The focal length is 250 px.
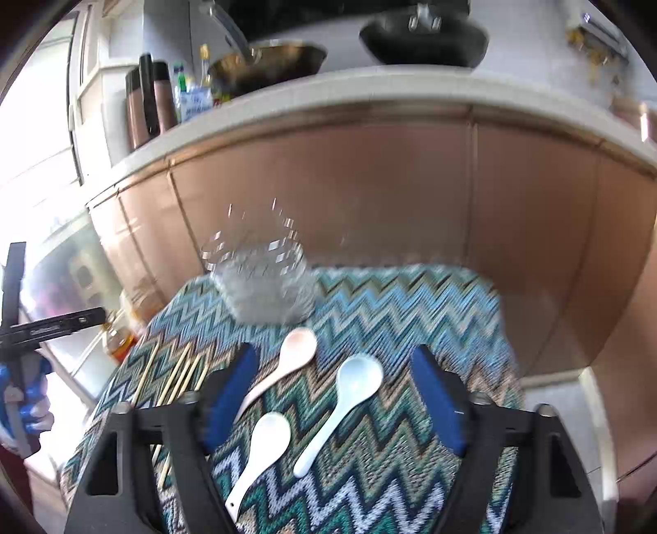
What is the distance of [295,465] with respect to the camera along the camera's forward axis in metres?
0.194

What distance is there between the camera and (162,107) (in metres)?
0.409

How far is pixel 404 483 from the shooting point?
167mm

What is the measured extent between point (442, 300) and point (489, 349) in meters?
0.104

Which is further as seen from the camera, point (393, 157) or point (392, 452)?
point (393, 157)

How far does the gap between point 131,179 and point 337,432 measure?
68.6 centimetres

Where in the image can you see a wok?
(267, 61)

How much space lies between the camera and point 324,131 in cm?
33.3

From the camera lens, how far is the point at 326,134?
0.334m

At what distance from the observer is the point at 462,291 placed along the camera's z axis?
13.63 inches

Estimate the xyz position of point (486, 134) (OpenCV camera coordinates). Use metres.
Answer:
(0.224, -0.215, 0.278)

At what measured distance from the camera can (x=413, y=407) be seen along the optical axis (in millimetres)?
232

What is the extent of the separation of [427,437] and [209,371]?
28.7 centimetres

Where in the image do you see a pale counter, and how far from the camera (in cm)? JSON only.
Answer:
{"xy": [369, 88], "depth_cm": 27.4}

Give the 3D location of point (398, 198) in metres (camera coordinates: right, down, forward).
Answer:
(0.100, -0.128, 0.374)

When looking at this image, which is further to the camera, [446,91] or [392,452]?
[446,91]

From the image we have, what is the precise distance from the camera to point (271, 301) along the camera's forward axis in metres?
0.340

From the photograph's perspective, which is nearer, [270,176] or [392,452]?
[392,452]

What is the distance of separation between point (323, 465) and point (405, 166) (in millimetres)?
394
